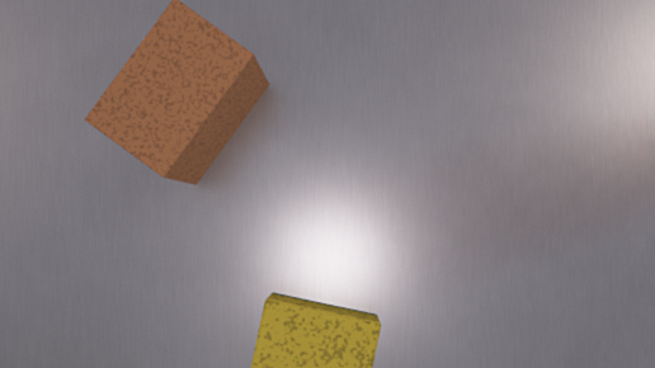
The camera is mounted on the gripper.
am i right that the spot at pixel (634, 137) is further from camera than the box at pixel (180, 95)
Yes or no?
Yes
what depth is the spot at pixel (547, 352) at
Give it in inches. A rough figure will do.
18in
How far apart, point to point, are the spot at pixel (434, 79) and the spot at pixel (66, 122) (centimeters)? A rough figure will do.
31cm
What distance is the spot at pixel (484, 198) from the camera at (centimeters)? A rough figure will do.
46cm
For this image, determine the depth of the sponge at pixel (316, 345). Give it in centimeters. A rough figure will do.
42cm
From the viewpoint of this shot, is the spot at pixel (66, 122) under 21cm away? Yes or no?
No
